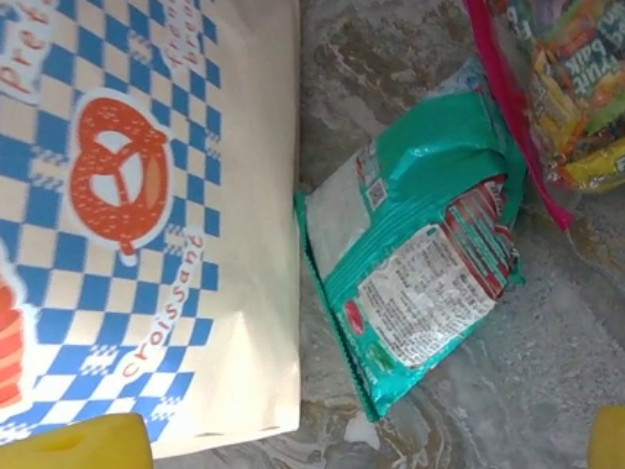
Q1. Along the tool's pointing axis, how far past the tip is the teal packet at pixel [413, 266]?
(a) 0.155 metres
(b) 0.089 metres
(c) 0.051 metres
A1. (a)

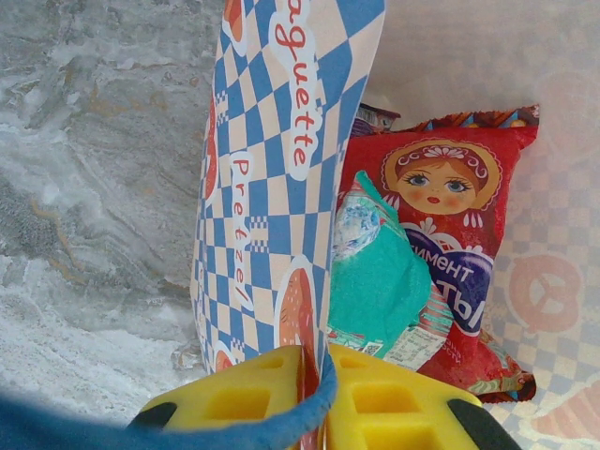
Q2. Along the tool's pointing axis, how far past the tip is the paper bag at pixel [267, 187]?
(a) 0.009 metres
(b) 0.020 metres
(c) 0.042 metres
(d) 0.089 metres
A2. (c)

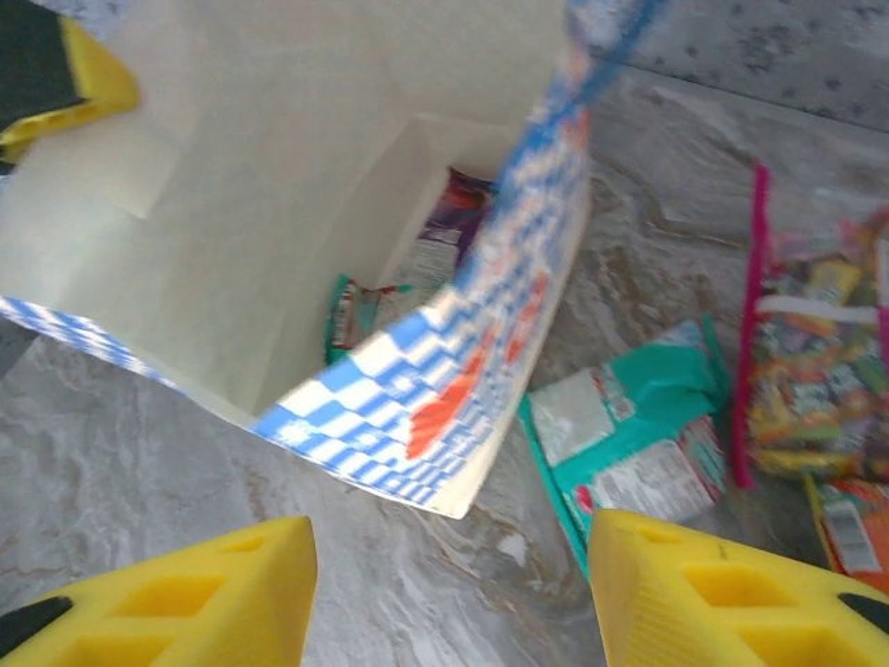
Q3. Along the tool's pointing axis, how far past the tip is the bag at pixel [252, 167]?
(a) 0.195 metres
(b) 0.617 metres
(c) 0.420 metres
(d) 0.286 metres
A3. (d)

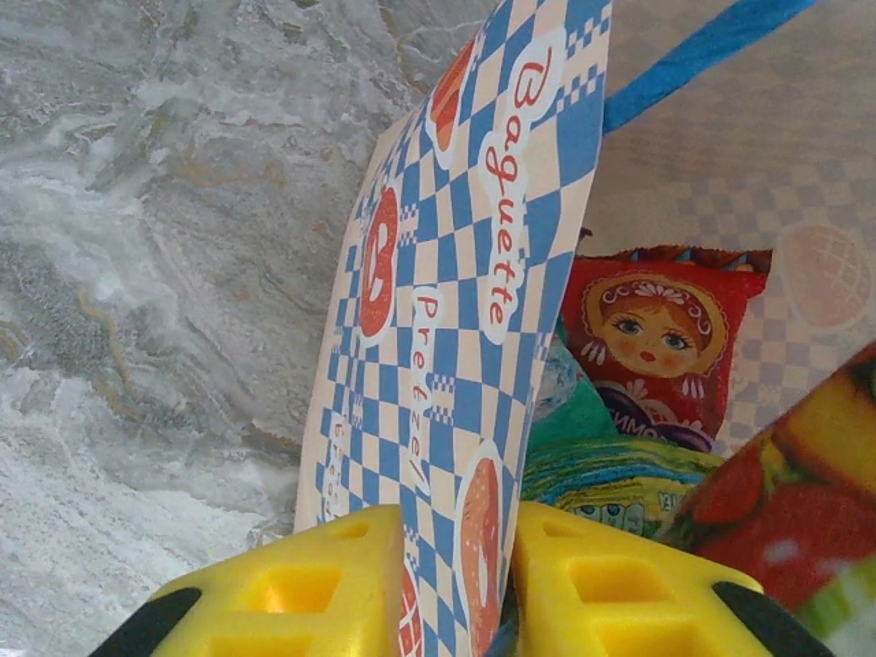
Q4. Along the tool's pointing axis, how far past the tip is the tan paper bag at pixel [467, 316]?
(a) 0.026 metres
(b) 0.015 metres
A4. (a)

